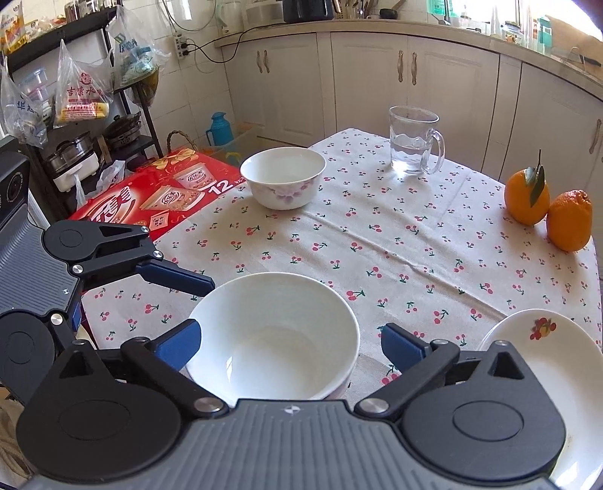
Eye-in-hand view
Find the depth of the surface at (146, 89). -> Approx. 97.5 centimeters.
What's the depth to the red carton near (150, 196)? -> Approx. 49.8 centimeters.
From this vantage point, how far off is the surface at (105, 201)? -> Approx. 51.6 centimeters.
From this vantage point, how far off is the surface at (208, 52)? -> Approx. 133.3 centimeters.
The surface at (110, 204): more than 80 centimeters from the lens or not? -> Nope.
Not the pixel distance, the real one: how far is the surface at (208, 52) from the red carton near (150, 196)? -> Approx. 144.3 centimeters.
